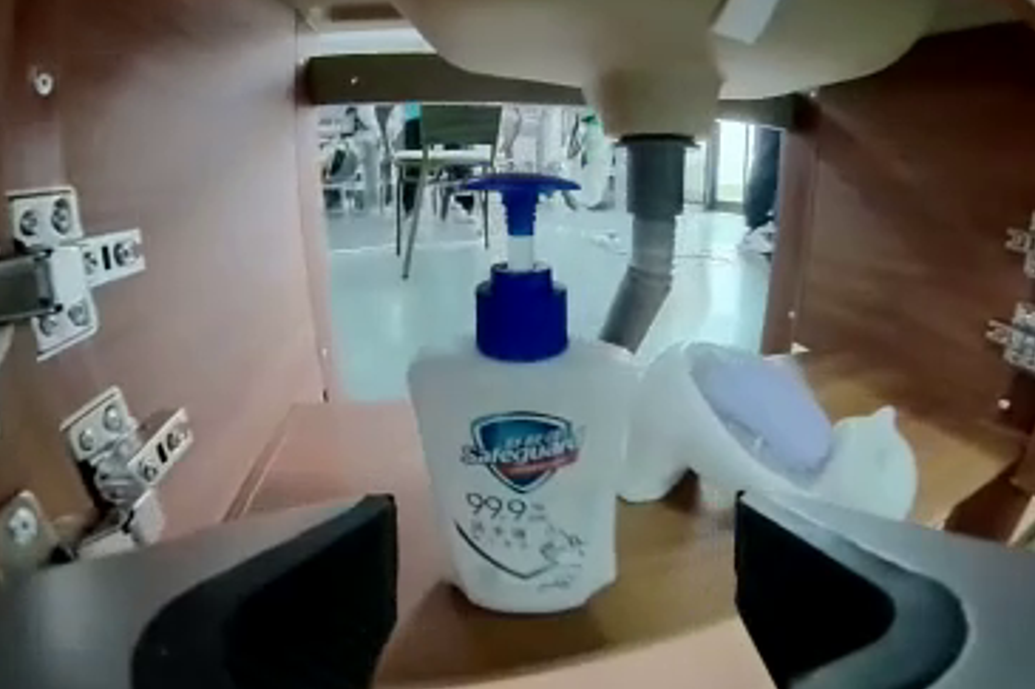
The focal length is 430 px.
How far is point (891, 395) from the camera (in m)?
0.32
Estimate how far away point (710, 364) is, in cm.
22.2
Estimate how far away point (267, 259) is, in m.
0.27
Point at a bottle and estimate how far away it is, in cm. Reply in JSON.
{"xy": [523, 415], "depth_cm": 12.7}
